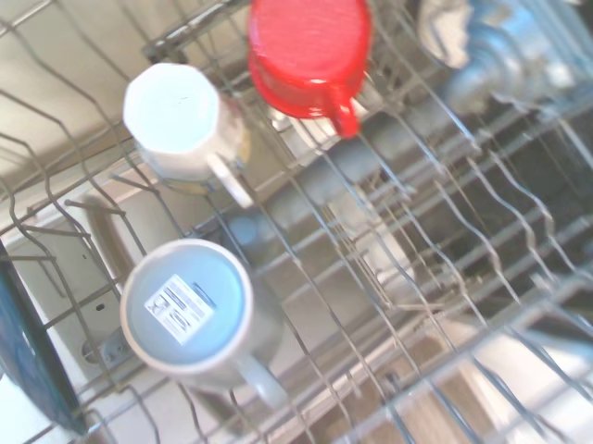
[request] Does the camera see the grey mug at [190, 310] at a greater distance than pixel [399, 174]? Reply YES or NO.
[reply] NO
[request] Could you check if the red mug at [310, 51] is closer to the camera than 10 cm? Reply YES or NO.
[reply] NO
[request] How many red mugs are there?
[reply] One red mug
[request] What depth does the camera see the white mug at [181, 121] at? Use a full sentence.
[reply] The estimated depth of the white mug at [181, 121] from the camera is 33.6 cm.
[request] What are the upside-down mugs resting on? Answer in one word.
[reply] Rack
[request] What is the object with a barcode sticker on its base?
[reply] It is a light-coloured mug turned upside down.
